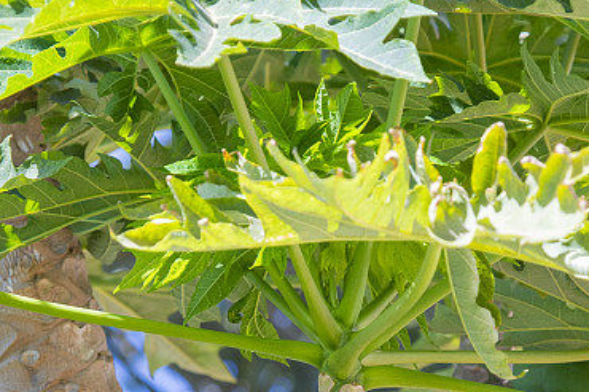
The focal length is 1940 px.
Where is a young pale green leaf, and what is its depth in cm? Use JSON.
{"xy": [379, 204], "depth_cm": 152.1}
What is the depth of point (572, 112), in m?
1.887
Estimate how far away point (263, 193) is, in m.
1.522
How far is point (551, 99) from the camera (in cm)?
186.5
